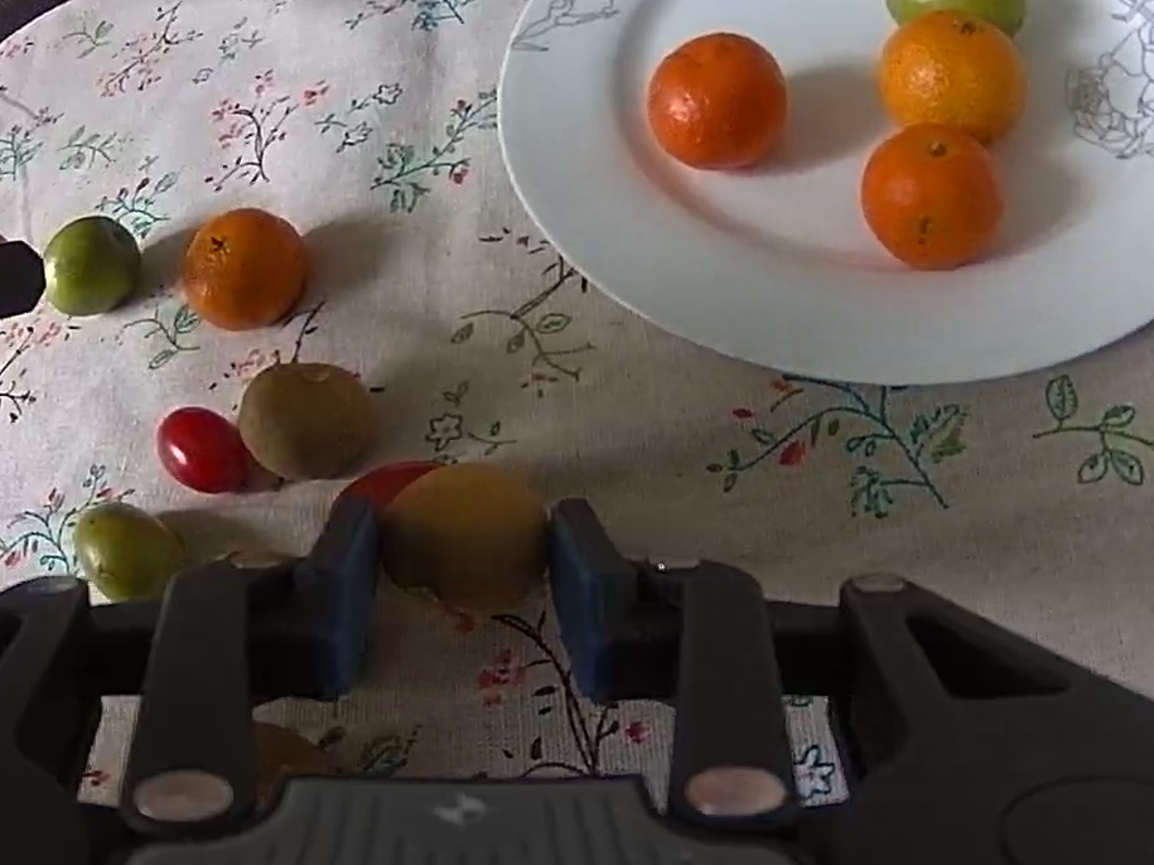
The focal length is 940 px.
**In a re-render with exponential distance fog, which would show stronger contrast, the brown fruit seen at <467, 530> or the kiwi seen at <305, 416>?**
the brown fruit

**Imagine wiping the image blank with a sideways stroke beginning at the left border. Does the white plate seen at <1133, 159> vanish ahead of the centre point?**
no

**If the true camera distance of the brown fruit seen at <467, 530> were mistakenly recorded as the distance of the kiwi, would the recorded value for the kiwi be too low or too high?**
too low

